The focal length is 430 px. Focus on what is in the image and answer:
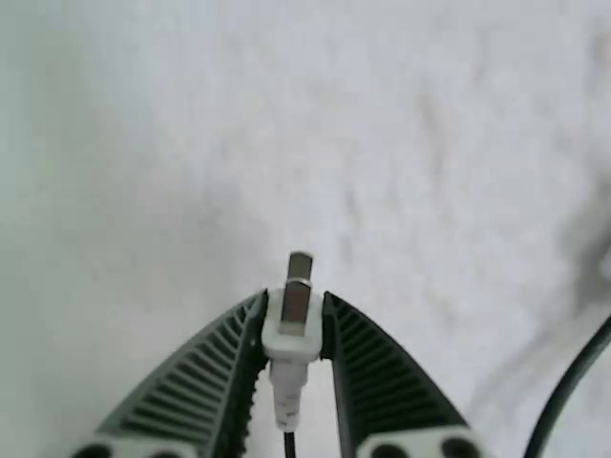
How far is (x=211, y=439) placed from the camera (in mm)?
78

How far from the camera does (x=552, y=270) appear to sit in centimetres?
16.2

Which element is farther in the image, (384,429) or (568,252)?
(568,252)

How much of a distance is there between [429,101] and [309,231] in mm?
64

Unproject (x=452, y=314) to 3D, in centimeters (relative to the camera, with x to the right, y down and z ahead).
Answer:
(6.0, 3.5, 16.9)

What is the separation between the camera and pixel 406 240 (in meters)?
0.166

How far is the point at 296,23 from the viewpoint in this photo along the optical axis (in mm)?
154

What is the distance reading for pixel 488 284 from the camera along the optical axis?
165mm

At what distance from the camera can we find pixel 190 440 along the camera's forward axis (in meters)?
0.078

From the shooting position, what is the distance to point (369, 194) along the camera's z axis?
0.538 ft

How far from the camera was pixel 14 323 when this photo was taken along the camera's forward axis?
193 millimetres

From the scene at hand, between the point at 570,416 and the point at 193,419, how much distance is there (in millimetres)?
160

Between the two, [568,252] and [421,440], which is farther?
[568,252]

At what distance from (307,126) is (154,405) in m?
0.110

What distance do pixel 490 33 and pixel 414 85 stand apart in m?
0.029

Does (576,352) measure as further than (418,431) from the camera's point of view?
Yes

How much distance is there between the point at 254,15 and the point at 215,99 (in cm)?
3.3

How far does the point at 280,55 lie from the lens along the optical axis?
0.157 meters

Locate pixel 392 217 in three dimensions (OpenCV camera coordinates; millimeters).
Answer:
(37, -3, 165)

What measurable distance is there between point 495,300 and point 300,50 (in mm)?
119

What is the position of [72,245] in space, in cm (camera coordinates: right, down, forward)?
(-9.5, 0.9, 18.4)
